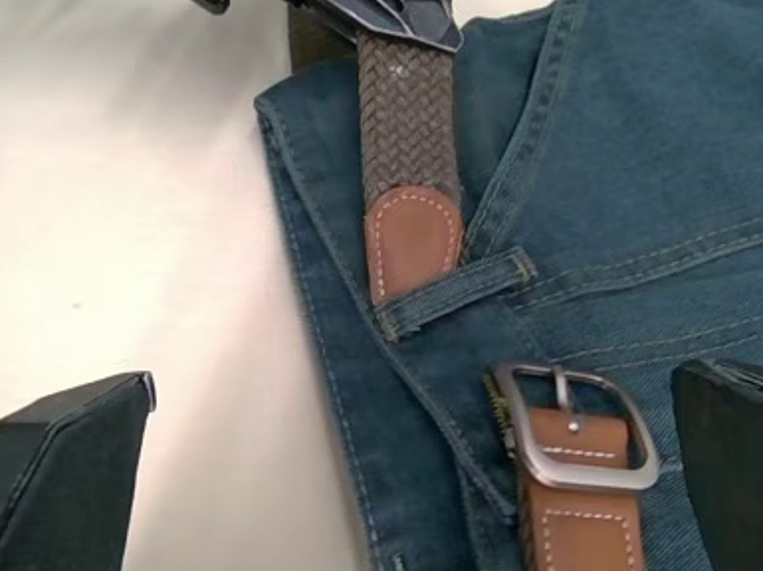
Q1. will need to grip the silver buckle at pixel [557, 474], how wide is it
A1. My estimate is 36 millimetres.

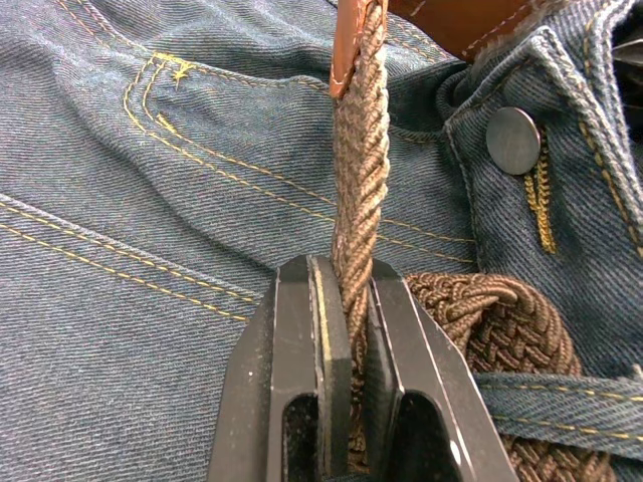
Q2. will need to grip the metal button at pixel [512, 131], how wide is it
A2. My estimate is 13 millimetres.

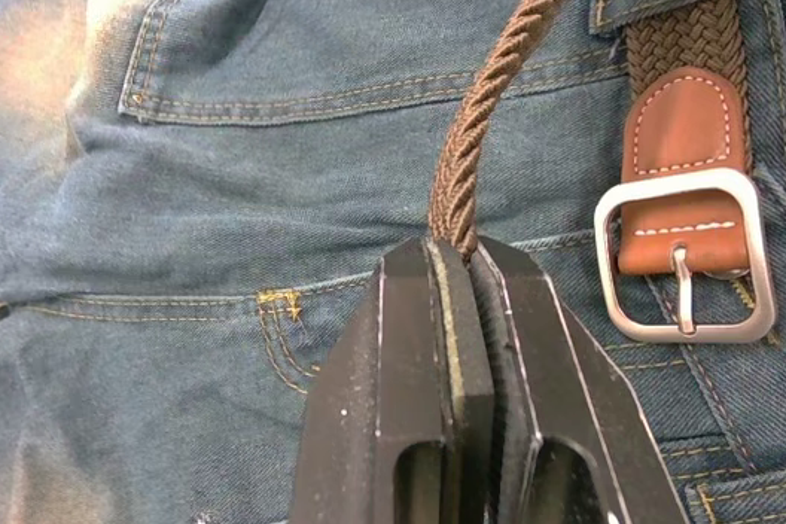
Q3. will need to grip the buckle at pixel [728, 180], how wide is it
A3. My estimate is 39 millimetres.

